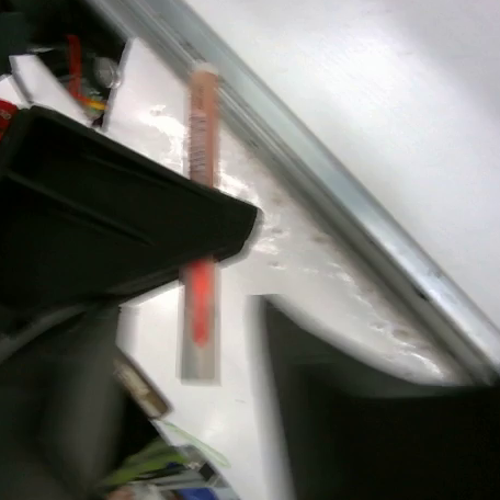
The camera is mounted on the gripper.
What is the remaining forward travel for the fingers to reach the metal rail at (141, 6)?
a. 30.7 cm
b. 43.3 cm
a.
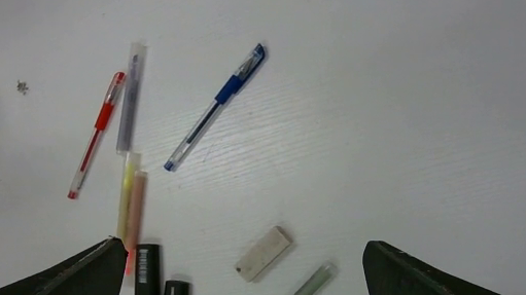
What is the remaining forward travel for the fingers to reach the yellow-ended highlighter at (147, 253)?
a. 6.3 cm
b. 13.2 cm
b.
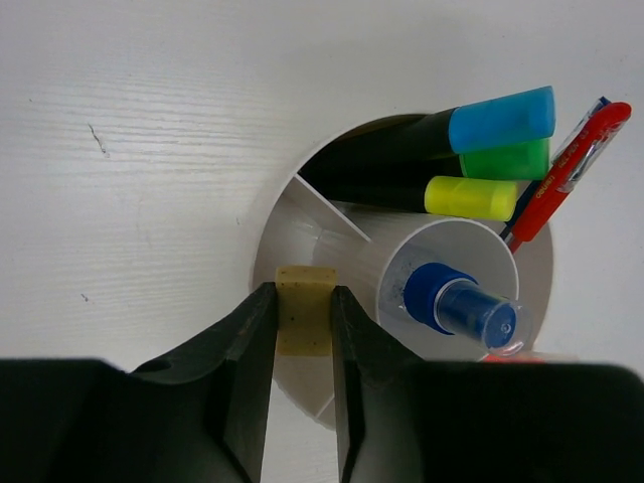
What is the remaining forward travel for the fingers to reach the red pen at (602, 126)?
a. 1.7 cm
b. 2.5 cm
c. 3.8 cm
c.
